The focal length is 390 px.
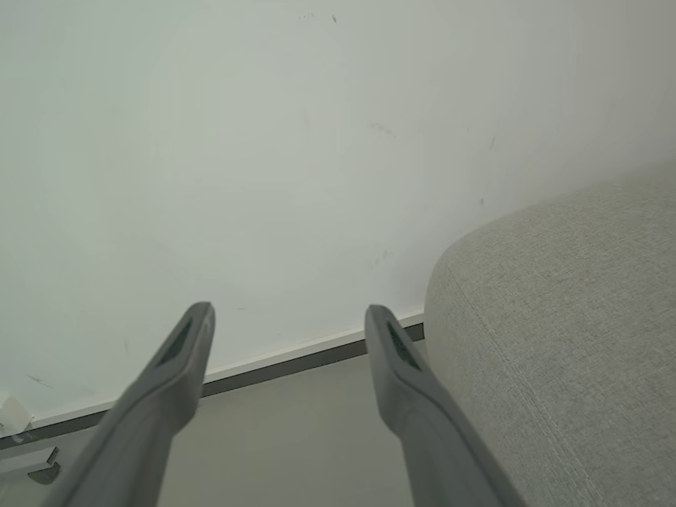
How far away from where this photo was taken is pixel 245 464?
0.667 metres

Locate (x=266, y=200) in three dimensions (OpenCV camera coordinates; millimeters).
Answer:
(-126, -92, 662)

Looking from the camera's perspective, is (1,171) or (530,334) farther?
(1,171)

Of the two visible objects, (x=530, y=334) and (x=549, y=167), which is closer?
(x=530, y=334)

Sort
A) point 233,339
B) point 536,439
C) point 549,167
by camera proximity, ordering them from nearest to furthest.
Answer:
point 536,439 < point 549,167 < point 233,339

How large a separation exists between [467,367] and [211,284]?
1.742 ft

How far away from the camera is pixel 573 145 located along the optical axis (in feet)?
2.163

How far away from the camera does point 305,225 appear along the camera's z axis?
27.04 inches

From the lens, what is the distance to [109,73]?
56.0cm

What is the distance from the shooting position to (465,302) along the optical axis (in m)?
0.381

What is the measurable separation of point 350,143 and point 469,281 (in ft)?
1.093

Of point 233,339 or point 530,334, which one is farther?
point 233,339

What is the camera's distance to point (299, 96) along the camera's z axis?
0.597 m

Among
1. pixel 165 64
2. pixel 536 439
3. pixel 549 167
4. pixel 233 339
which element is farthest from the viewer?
pixel 233 339

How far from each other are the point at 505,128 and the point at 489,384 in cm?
46.5

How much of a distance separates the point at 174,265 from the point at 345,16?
1.624 feet

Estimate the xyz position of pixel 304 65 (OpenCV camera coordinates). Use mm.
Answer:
(-52, -273, 580)

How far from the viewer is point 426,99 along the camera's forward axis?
2.012 ft

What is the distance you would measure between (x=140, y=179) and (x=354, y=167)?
0.362 metres

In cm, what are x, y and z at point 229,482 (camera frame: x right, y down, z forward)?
(-19.7, 41.8, 64.3)

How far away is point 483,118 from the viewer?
2.069ft

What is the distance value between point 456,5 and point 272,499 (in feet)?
2.603

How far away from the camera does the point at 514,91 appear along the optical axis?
618 millimetres
